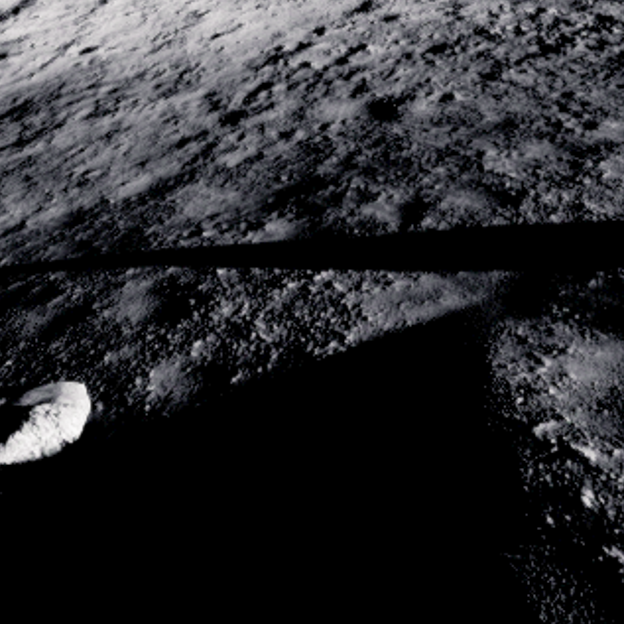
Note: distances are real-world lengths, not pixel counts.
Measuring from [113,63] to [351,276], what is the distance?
580 inches

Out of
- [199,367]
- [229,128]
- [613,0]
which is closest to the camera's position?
[199,367]

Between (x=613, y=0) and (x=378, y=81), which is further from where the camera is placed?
(x=613, y=0)

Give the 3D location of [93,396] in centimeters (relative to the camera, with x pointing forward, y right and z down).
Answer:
(444, -158, 61)

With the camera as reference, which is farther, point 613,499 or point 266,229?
point 266,229

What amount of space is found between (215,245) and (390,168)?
3.26 m

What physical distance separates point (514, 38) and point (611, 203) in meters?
12.2

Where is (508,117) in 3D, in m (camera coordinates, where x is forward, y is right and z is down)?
(10.88, 3.29, -3.29)

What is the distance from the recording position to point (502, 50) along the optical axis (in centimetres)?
1611

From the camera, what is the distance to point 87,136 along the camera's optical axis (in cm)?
1280

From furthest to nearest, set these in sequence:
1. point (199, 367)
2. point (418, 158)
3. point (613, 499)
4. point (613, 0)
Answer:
point (613, 0), point (418, 158), point (199, 367), point (613, 499)

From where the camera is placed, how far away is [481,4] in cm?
2157

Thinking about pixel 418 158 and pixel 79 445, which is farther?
pixel 418 158

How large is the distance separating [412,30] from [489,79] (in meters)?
6.18

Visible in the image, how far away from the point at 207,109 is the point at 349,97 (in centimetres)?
310

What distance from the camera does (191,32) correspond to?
20204mm

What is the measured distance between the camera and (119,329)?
5404 mm

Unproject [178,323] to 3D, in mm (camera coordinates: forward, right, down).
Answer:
(5411, -1175, 101)

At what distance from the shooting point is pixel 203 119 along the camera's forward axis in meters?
13.1

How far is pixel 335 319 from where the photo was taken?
526cm

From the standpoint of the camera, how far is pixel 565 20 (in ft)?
62.4

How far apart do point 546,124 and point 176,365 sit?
796cm

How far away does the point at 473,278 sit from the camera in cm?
579
